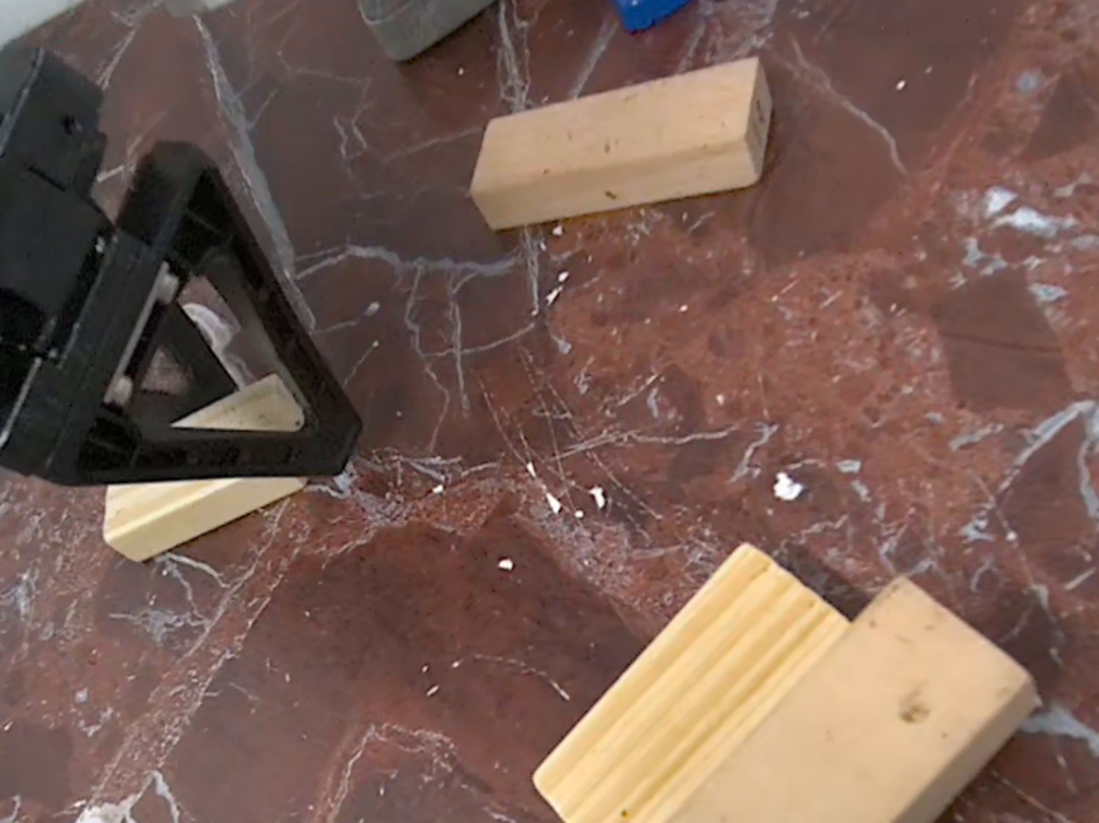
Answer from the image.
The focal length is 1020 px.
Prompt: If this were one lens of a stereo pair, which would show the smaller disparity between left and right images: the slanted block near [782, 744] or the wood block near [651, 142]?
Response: The wood block

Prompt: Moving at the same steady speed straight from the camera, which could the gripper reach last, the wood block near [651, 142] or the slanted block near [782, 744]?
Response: The wood block

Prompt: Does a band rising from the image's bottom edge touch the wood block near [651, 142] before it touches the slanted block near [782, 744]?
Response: No

